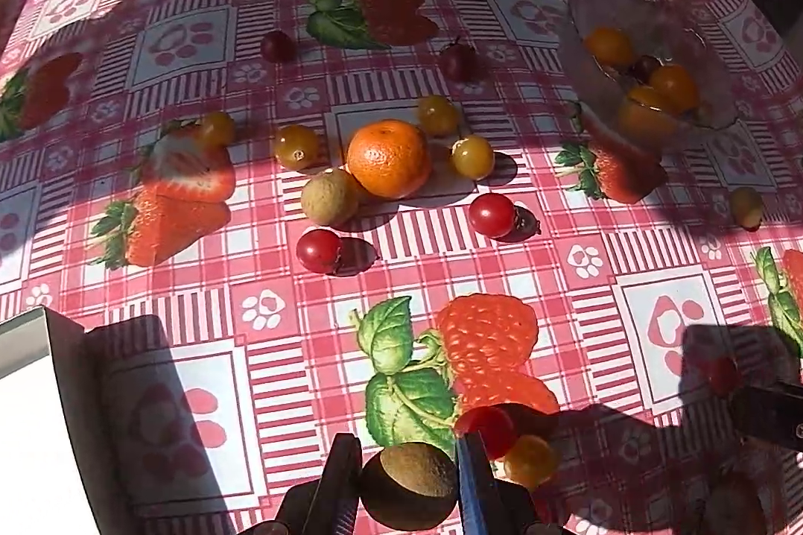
A gripper closing on the mandarin needs an opening of about 37 mm.
The real-world distance between the yellow tomato seen at (529, 457) and the checked tablecloth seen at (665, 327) is approximately 110 mm.
In this photo, of the yellow tomato and the small brown round fruit, the more distant one is the yellow tomato.
Of the mandarin and the checked tablecloth, the shallower in depth is the mandarin.
From the mandarin seen at (389, 158) to the small brown round fruit seen at (408, 483) it is 137 mm.
